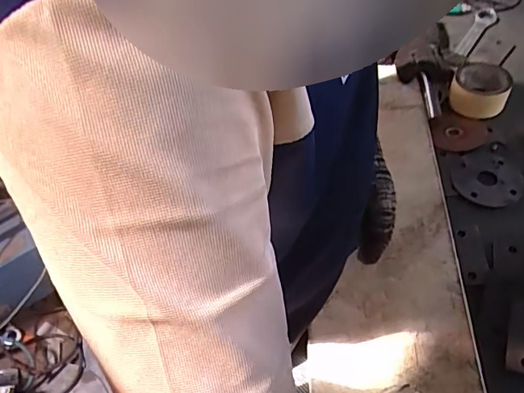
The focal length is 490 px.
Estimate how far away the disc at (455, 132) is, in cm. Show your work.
Endpoints: (431, 131), (488, 131)
Real size: about 9.6 cm
Apparent size = 488 - 431 = 57 px
Depth = focal length * real size / apparent size = 490 * 9.6 / 57 = 82.5 cm
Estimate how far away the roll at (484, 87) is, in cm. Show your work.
Endpoints: (449, 89), (512, 89)
Real size: about 10.7 cm
Apparent size = 512 - 449 = 63 px
Depth = focal length * real size / apparent size = 490 * 10.7 / 63 = 83.2 cm
